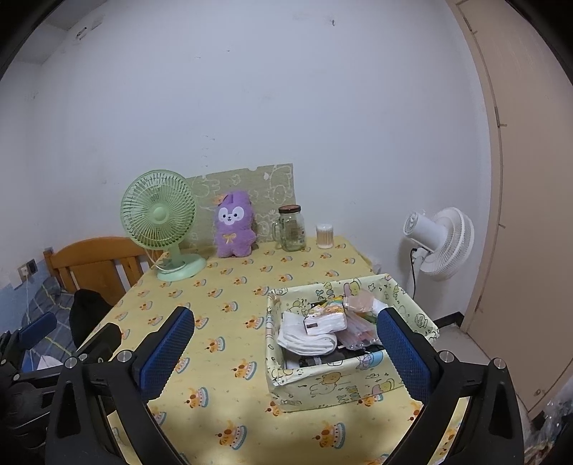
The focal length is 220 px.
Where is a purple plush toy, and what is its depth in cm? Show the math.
Position in the image: (235, 236)
Endpoints: (233, 191), (235, 256)
Apparent span = sqrt((235 - 233)**2 + (256 - 191)**2) = 65 px
Actual span ~ 22.5 cm
Depth = focal length * actual span / apparent span = 220 * 22.5 / 65 = 76.2 cm
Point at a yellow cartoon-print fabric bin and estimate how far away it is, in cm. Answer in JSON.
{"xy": [357, 378], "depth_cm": 19.7}
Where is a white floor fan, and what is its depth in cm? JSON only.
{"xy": [444, 236], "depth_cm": 64.6}
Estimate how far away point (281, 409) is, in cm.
21.9
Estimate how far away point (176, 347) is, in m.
0.084
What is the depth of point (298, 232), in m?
0.708
